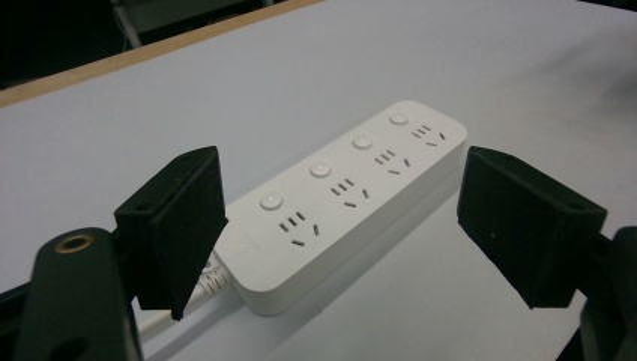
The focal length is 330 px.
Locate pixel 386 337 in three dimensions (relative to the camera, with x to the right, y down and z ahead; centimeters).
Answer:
(3.7, 8.6, 17.8)

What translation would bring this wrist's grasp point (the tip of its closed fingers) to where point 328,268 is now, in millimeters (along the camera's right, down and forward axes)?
(-4, 52, 89)

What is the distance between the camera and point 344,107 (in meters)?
0.337

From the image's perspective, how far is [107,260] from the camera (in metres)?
0.063

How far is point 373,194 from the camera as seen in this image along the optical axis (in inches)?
8.36

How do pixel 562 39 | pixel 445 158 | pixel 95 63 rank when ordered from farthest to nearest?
1. pixel 95 63
2. pixel 562 39
3. pixel 445 158

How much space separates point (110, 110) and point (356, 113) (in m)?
0.269

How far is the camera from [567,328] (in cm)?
17.6

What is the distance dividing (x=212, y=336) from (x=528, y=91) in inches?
14.51

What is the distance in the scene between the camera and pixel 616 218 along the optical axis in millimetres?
223

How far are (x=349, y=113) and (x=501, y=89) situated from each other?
0.166 meters

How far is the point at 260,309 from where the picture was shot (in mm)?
184

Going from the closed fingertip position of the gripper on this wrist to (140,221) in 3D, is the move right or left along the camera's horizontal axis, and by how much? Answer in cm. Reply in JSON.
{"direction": "left", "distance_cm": 4.8}

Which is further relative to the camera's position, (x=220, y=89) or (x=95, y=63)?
(x=95, y=63)

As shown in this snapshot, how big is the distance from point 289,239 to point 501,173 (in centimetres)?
13.0

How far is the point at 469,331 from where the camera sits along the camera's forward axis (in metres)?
0.178

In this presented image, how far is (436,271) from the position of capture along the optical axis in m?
0.204

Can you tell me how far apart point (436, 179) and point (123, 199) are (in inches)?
9.77

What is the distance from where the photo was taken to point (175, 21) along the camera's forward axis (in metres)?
1.612

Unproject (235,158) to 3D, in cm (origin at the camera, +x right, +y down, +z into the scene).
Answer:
(-7.4, -2.0, 29.1)

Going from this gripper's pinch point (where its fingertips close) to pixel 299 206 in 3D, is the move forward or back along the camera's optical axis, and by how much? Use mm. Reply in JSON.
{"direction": "forward", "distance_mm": 97}

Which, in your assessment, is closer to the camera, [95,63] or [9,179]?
[9,179]

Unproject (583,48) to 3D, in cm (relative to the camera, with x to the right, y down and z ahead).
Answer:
(32.4, -16.1, 39.6)

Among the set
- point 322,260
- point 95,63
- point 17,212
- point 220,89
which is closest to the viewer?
point 322,260

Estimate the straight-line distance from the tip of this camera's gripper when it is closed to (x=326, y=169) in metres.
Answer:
0.119

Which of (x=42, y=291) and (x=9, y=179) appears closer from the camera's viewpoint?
(x=42, y=291)

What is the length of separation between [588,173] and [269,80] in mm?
320
